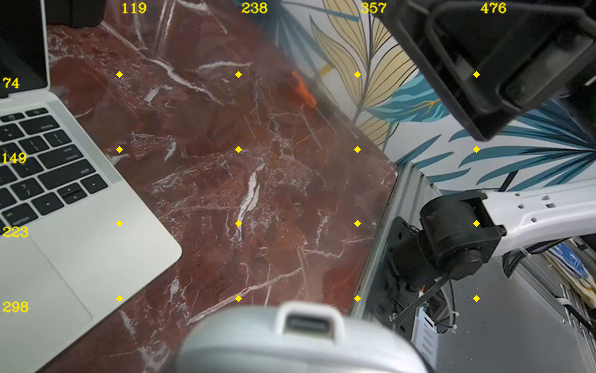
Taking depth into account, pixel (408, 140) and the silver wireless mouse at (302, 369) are 690 mm apart.
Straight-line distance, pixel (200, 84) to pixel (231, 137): 99 mm.
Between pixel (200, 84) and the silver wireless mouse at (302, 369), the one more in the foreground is the silver wireless mouse at (302, 369).
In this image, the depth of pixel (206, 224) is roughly 321 mm.
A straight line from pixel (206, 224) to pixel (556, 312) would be 806 mm long.
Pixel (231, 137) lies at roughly 416 mm from the camera.
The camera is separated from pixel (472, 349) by 447 mm.
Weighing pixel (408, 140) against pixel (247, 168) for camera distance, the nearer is pixel (247, 168).
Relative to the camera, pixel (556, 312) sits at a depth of 675 mm.
